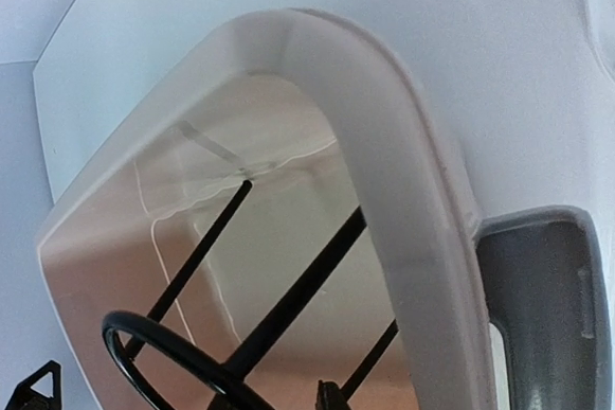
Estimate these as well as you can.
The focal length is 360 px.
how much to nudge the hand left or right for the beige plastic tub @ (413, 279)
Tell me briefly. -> Should be 0.021 m to the right.
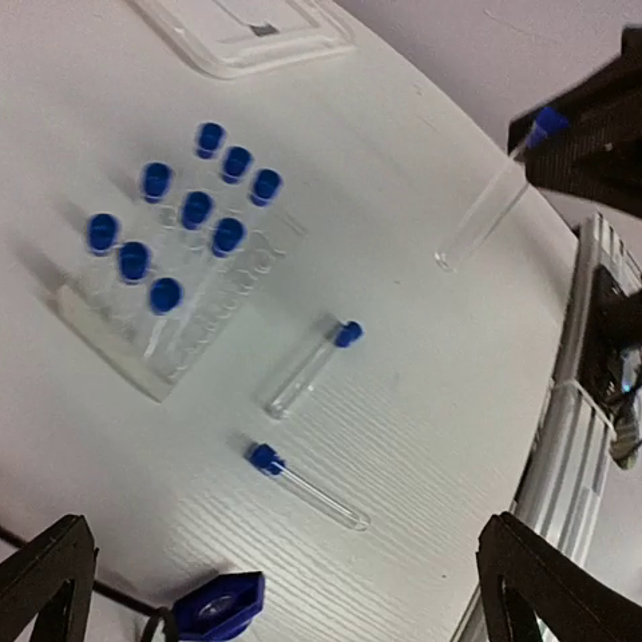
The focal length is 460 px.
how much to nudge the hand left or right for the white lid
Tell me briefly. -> Should be 0.046 m to the left.
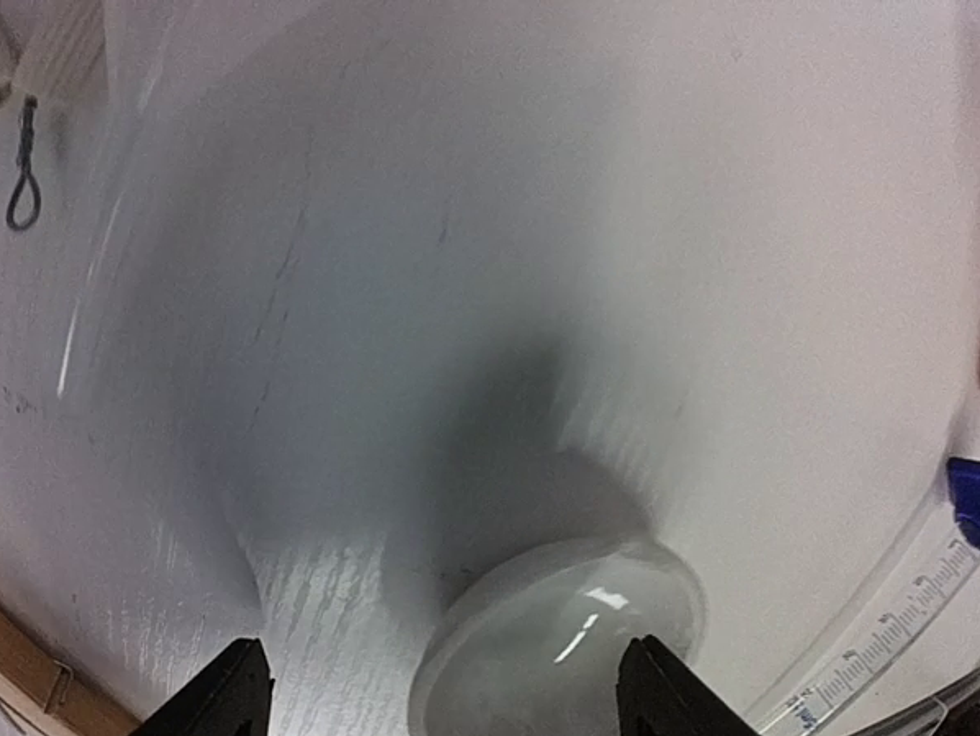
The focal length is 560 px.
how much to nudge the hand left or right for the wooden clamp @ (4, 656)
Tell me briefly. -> Should be 0.092 m to the left.
